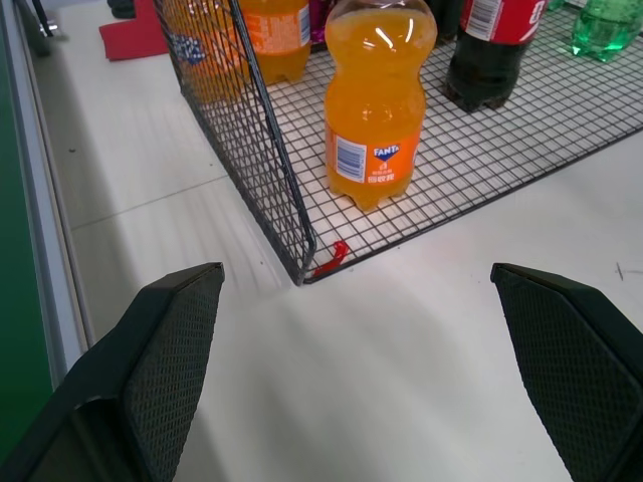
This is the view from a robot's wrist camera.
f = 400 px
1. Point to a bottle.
<377, 100>
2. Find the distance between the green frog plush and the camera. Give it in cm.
Green frog plush not visible.
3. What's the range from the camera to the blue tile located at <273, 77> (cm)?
Blue tile not visible.
